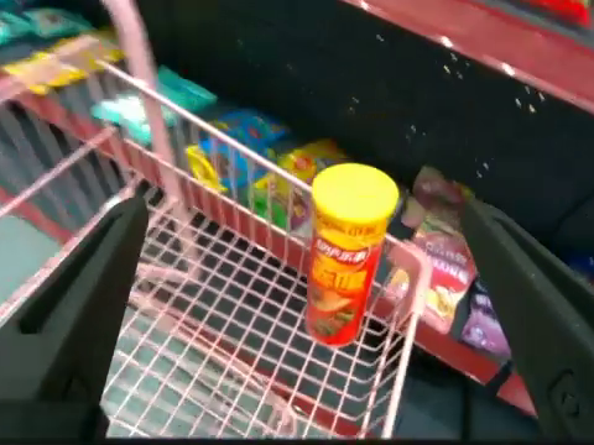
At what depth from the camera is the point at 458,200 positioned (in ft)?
2.623

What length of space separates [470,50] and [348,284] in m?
0.237

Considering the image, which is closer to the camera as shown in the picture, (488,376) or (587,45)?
(587,45)

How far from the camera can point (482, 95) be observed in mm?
679

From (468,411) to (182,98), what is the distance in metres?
0.967

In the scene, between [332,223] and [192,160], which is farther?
[192,160]

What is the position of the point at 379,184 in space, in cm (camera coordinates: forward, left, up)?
(33.9, -6.7, 3.1)

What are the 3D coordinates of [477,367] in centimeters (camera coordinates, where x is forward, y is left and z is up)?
(62.9, -27.5, -22.4)

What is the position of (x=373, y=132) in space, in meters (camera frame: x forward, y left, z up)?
(0.805, -0.148, 0.175)

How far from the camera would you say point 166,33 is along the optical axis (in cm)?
86.4

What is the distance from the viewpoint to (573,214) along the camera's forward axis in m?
0.738

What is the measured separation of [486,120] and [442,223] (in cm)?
18.8

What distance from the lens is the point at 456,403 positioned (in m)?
0.986

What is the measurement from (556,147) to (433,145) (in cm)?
19.2

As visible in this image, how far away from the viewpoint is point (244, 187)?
69.5 cm

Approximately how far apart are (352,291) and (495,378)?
1.292 feet

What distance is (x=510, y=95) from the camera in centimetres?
66.0

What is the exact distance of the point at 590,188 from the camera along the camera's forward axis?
0.698 m

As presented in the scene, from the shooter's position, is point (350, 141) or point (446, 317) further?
point (350, 141)

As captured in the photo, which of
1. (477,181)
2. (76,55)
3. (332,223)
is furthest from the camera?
(477,181)

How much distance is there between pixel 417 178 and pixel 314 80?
279 mm

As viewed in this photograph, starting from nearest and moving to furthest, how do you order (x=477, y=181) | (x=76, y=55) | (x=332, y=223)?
(x=332, y=223), (x=76, y=55), (x=477, y=181)

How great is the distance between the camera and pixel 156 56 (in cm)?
90.9
